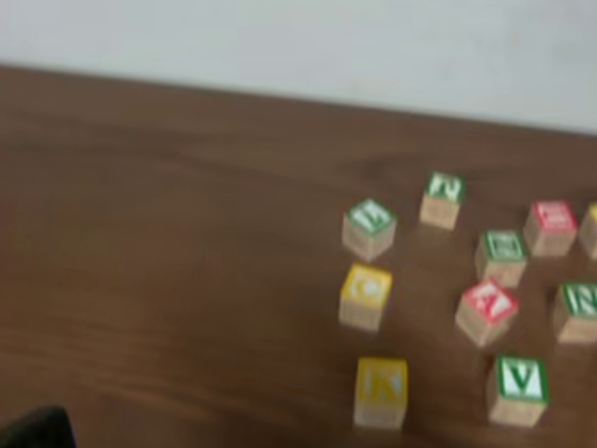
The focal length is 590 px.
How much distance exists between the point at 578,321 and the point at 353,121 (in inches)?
11.59

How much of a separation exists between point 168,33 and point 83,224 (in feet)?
0.721

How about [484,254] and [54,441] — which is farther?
[484,254]

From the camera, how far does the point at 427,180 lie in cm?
51.8

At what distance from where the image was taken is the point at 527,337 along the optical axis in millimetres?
402

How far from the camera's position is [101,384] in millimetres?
383

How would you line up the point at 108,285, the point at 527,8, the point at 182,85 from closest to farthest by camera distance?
the point at 108,285 < the point at 527,8 < the point at 182,85

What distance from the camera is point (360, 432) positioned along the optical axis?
1.169 feet

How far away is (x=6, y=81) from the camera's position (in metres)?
0.625

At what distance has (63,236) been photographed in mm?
473

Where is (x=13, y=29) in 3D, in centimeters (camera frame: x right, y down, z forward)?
(-28.6, -19.6, 62.3)

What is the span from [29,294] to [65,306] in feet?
0.099

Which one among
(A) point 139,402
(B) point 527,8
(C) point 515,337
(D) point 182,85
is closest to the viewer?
(A) point 139,402

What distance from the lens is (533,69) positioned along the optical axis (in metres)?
0.539

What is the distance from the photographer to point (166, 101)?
0.602 metres

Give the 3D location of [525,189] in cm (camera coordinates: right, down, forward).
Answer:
(20.5, -3.1, 51.0)

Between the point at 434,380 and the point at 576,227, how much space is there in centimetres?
17.0

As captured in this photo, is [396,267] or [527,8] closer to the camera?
[396,267]

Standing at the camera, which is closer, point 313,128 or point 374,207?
point 374,207

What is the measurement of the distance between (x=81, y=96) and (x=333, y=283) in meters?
0.342

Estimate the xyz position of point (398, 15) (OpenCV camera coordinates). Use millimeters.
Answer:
(92, -190, 530)

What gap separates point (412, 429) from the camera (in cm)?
35.7

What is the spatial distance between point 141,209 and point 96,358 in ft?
0.458
